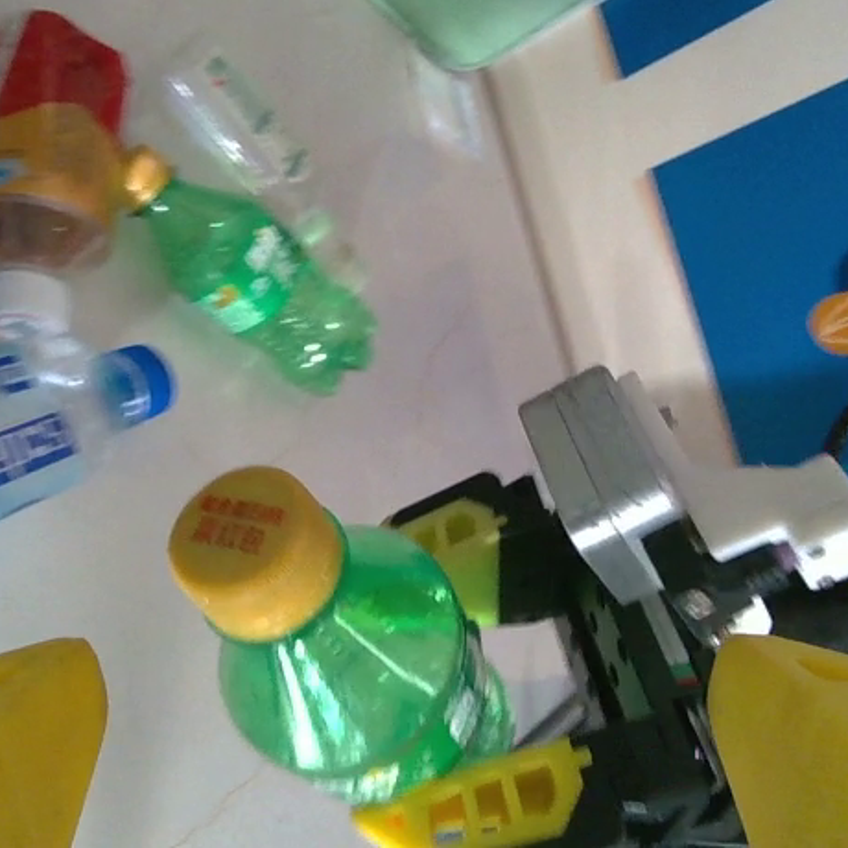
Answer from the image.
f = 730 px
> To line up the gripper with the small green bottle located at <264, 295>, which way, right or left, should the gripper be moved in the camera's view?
left
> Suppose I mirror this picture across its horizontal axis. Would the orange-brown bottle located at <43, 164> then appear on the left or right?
left
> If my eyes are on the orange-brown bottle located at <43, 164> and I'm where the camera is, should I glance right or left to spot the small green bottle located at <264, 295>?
right
